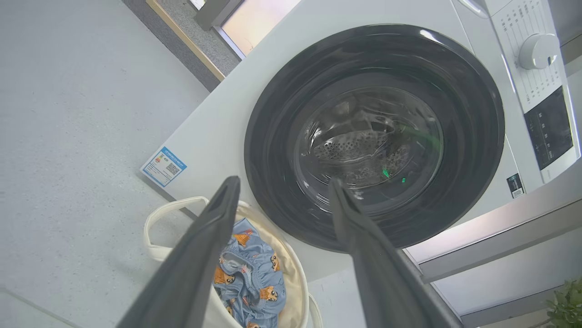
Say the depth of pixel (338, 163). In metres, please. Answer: 0.528 metres.
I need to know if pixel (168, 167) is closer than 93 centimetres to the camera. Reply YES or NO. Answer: YES.
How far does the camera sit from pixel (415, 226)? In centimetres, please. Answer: 50.4 centimetres.
